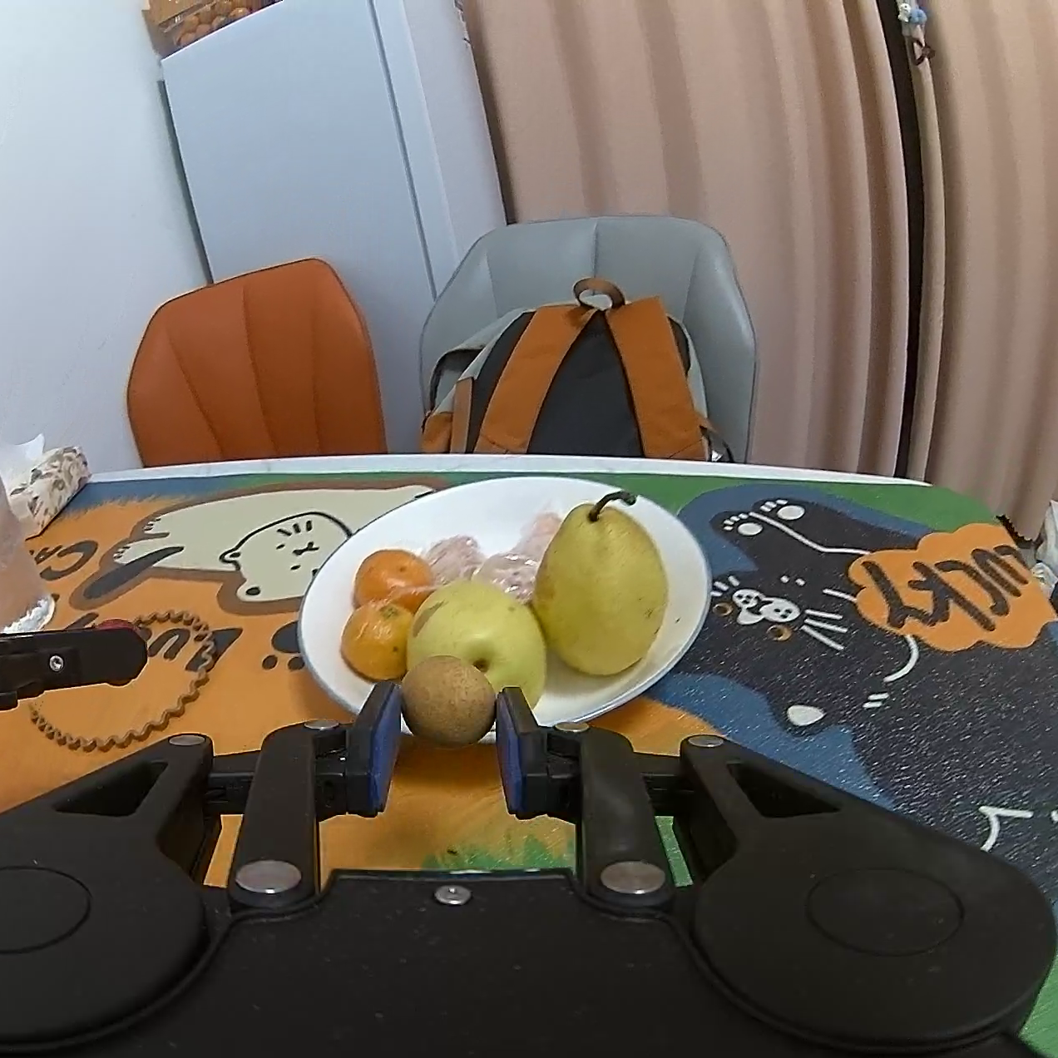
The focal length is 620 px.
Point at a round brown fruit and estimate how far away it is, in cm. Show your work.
Location: (449, 699)
Opposite edges: (442, 745), (451, 656)
Size in pixels = sqrt((451 - 442)**2 + (745 - 656)**2) = 89 px
Real size ~ 2.1 cm
Distance from the camera = focal length * real size / size in pixels = 620 * 2.1 / 89 = 14.6 cm
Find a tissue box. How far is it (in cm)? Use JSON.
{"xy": [48, 483], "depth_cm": 60.5}
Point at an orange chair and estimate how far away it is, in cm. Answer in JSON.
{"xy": [260, 375], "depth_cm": 109.8}
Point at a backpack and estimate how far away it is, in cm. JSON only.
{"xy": [576, 383], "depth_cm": 70.2}
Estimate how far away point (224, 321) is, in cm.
106.8
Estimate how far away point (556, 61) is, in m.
1.09
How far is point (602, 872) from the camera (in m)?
0.06
